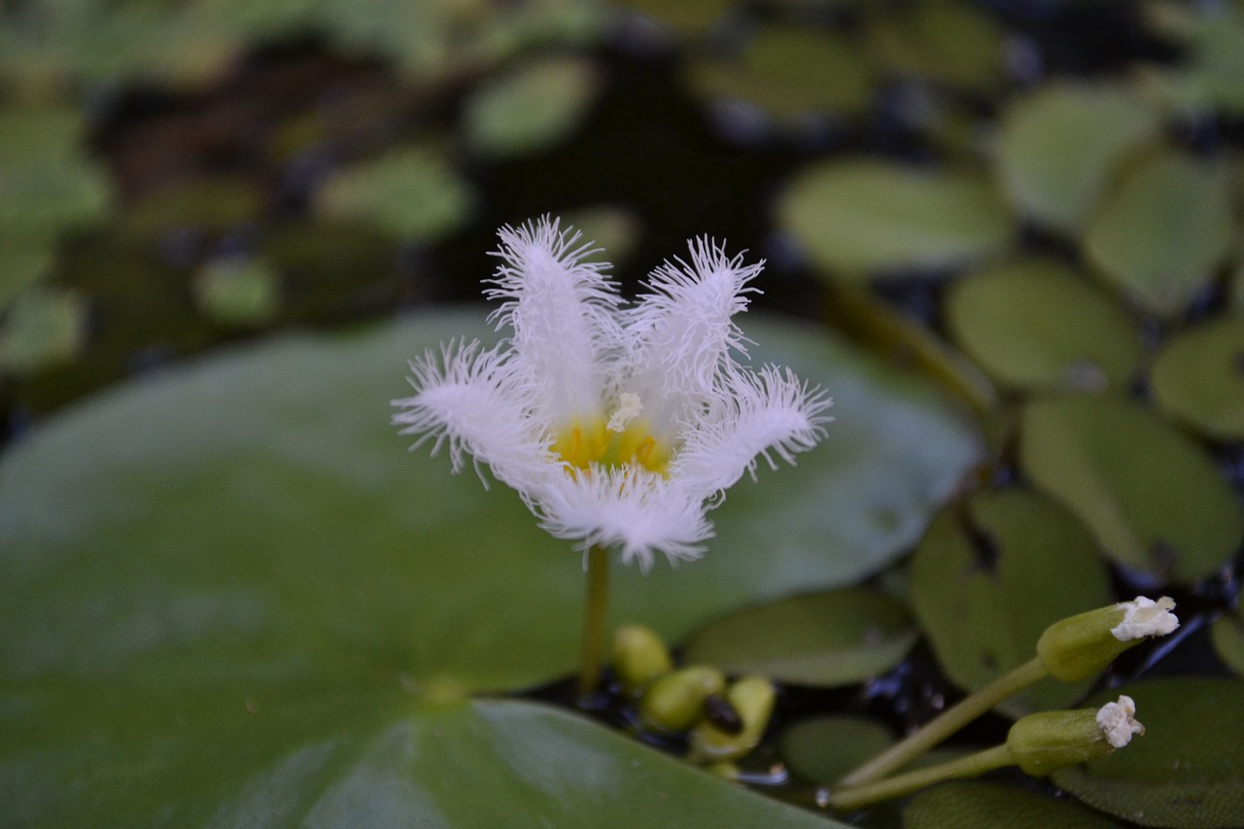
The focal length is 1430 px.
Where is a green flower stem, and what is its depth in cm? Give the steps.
Position in the image: (946, 723)
Endpoints: (841, 785), (1043, 664)
Size in the image = √((1043 − 841)² + (785 − 664)²) = 235 px
Actual size ≈ 1.1 cm
Distance = focal length × actual size ÷ size in the image = 1430 × 1.1 ÷ 235 = 6.7 cm
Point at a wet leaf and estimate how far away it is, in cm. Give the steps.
Position in the image: (810, 638)
Endpoints: (685, 650), (915, 630)
Size in the image = √((915 − 685)² + (650 − 630)²) = 231 px
Actual size ≈ 1.2 cm
Distance = focal length × actual size ÷ size in the image = 1430 × 1.2 ÷ 231 = 7.4 cm
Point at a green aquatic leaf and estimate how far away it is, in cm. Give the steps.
Position in the image: (892, 216)
Endpoints: (777, 211), (1009, 223)
Size in the image = √((1009 − 777)² + (223 − 211)²) = 232 px
Actual size ≈ 1.7 cm
Distance = focal length × actual size ÷ size in the image = 1430 × 1.7 ÷ 232 = 10.5 cm
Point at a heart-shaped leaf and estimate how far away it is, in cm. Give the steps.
Position in the image: (1005, 589)
Endpoints: (1000, 708), (1020, 492)
Size in the image = √((1020 − 1000)² + (708 − 492)²) = 217 px
Actual size ≈ 1.1 cm
Distance = focal length × actual size ÷ size in the image = 1430 × 1.1 ÷ 217 = 7.2 cm
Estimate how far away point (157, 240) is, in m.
0.11
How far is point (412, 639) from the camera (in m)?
0.08
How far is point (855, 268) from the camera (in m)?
0.10
